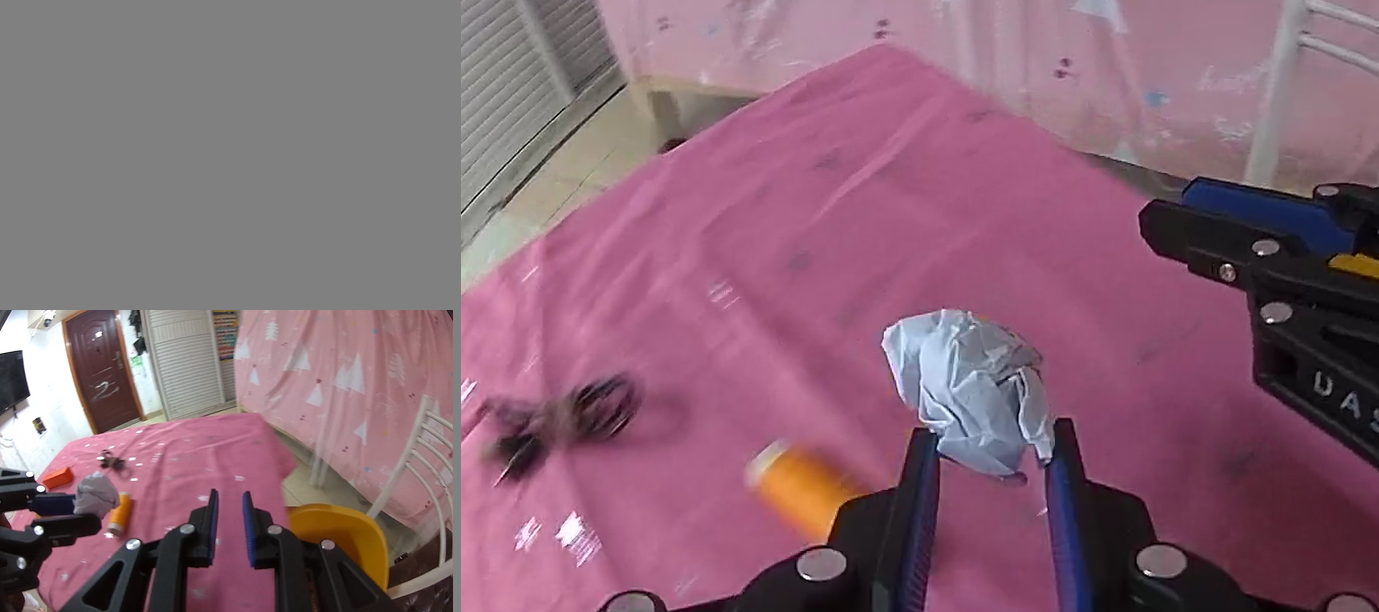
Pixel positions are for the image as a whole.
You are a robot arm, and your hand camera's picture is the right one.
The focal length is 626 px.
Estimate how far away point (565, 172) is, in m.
1.594
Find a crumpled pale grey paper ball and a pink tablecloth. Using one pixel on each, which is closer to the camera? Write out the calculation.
Crumpled pale grey paper ball: pixel (972, 399), depth ≈ 10.7 cm
Pink tablecloth: pixel (743, 251), depth ≈ 25.4 cm
Comparison: 10.7 < 25.4
Closer to the camera: crumpled pale grey paper ball
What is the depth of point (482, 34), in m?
1.294
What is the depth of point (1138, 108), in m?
1.007
